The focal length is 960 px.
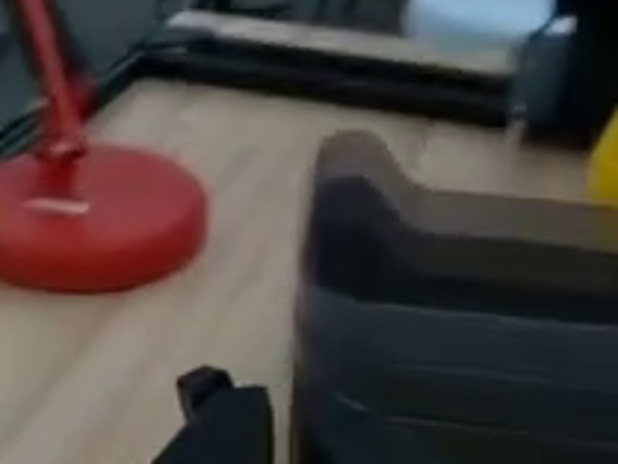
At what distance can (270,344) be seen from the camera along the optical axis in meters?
0.495

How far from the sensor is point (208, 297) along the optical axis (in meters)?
0.531

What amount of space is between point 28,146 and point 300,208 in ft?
0.620

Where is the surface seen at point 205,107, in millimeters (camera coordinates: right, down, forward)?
(-84, -99, 764)

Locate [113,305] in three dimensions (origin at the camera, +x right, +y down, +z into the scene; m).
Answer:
(-0.108, 0.041, 0.516)

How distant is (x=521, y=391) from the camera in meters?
0.315

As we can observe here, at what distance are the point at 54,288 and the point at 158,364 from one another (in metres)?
0.089

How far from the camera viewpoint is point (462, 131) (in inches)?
29.54

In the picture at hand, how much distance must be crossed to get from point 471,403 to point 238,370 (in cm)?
17.9

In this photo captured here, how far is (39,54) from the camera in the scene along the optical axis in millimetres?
552

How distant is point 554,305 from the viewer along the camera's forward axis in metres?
0.448

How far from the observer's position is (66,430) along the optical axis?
0.426m

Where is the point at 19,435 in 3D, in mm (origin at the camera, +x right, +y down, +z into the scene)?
(-131, 92, 419)

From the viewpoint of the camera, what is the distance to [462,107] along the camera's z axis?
2.515ft

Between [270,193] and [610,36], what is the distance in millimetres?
269

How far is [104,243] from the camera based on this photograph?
525 mm
